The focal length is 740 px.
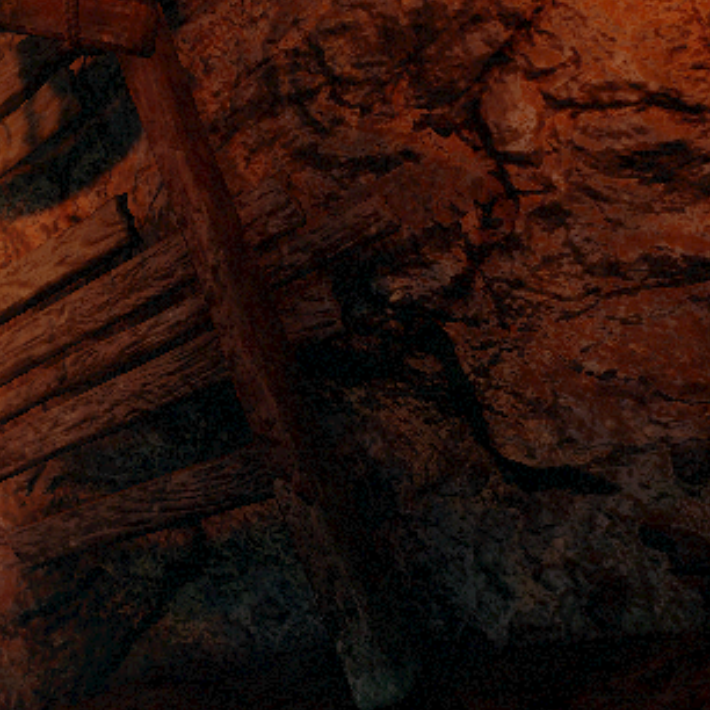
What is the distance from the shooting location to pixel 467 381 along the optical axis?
3.14 meters

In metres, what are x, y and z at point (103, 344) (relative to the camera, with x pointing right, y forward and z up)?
(-1.27, 3.58, 0.05)

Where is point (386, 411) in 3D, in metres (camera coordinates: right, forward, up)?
(0.12, 3.39, -0.25)

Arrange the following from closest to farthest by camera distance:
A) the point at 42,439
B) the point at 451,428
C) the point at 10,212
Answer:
the point at 451,428, the point at 42,439, the point at 10,212

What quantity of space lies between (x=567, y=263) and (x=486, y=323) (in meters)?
0.38

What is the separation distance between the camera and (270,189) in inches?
122

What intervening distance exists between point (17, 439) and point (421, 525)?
88.7 inches

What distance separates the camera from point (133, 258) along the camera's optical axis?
3.44 m

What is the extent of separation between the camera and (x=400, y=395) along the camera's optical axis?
3332 mm

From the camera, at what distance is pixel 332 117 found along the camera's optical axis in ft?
10.5

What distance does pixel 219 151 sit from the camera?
342cm

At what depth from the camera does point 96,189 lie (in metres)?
3.93

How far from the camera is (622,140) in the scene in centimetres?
280

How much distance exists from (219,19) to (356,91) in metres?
0.80

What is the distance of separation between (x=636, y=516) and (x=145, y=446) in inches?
97.3

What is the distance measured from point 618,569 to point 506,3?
2120mm

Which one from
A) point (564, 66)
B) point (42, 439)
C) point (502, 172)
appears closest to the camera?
point (564, 66)

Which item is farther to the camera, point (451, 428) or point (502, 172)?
point (451, 428)

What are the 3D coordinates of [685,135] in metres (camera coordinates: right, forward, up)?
(1.13, 2.76, 0.77)

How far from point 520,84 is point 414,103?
0.45 metres

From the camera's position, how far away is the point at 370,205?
2.94 metres

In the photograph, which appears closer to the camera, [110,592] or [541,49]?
[541,49]

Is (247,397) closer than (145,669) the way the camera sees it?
Yes
